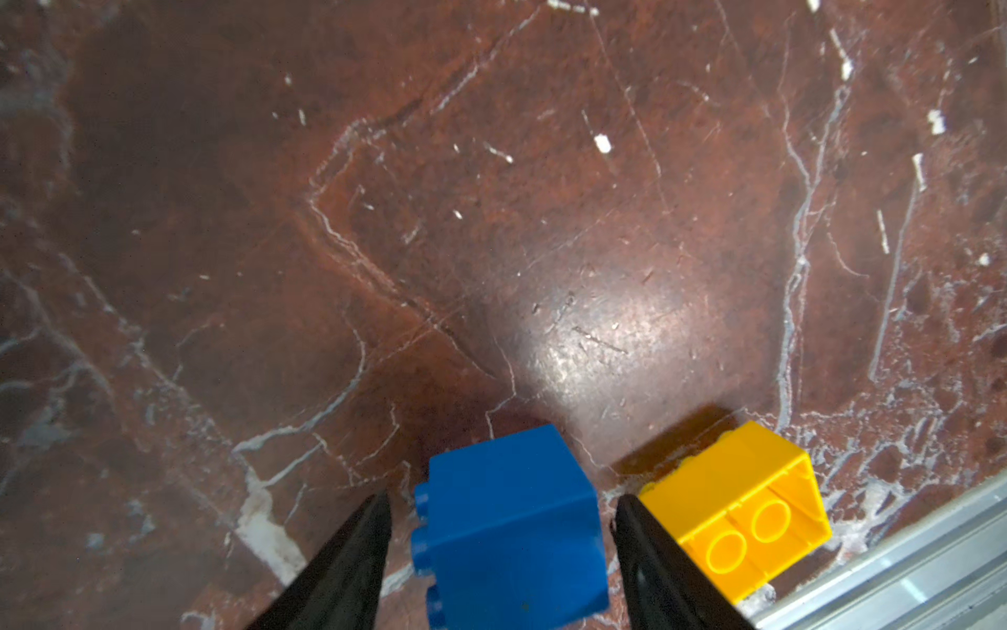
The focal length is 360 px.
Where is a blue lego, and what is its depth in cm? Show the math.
Position in the image: (509, 545)
Edges: (413, 563), (598, 514)
Size in pixels = √((598 − 413)² + (563 − 514)²) = 191 px
Actual size ≈ 4.3 cm
Distance = focal length × actual size ÷ size in pixels = 360 × 4.3 ÷ 191 = 8.1 cm
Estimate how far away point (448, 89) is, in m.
0.089
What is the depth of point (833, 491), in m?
0.139
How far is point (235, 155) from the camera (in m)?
0.083
